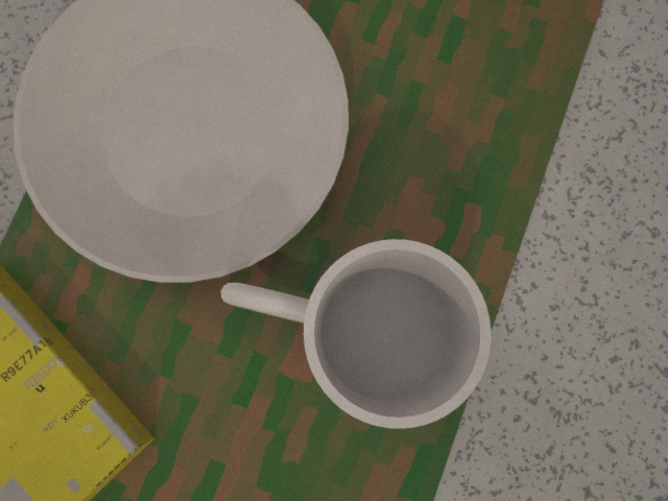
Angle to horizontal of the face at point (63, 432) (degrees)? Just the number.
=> 0
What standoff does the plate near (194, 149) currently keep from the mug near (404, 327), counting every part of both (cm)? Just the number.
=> 0.8
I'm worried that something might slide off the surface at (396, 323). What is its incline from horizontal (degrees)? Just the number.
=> 0
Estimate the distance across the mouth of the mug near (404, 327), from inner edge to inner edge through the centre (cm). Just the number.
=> 6.9
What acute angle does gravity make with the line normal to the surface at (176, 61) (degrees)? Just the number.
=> 0
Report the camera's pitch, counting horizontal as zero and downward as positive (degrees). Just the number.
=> 81
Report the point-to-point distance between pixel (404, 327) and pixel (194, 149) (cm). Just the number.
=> 14.5
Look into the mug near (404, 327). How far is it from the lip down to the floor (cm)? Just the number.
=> 5.6
